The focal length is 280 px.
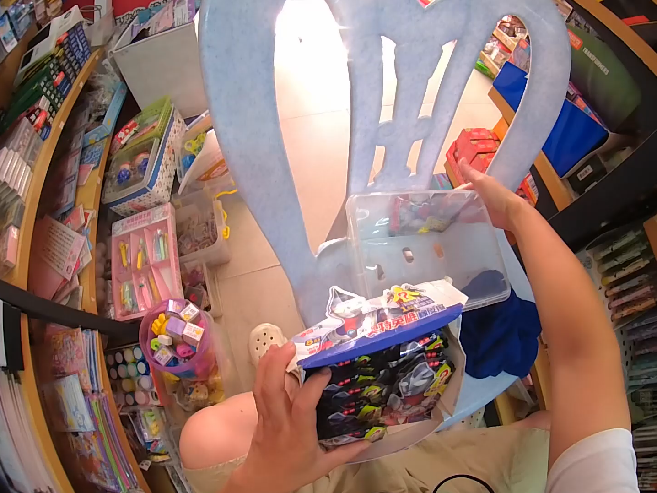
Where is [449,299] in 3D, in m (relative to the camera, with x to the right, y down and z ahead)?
(0.115, 0.052, 0.250)

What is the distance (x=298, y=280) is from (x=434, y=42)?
0.336 metres

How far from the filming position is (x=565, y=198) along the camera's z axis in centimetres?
32.5

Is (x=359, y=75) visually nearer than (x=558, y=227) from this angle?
Yes

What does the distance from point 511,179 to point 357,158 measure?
0.261 m

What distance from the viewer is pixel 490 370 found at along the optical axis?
0.340 m

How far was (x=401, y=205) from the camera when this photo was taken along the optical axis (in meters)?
0.429

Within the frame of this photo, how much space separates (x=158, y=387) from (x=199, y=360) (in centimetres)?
18.5

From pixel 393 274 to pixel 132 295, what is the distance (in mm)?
659

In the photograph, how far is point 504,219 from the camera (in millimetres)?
324

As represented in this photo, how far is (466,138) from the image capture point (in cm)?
54.5

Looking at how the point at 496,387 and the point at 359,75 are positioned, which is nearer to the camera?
the point at 359,75

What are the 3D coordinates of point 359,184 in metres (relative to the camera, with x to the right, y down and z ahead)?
(0.043, -0.088, 0.390)

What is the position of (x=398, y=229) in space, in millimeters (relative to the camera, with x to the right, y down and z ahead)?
(112, -28, 443)

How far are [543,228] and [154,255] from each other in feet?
2.699

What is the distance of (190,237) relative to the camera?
2.655 feet

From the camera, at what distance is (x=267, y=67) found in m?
0.180

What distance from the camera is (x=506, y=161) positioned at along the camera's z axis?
1.194 ft

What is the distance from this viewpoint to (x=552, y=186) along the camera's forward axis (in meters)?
0.342

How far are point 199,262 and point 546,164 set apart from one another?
2.735 ft
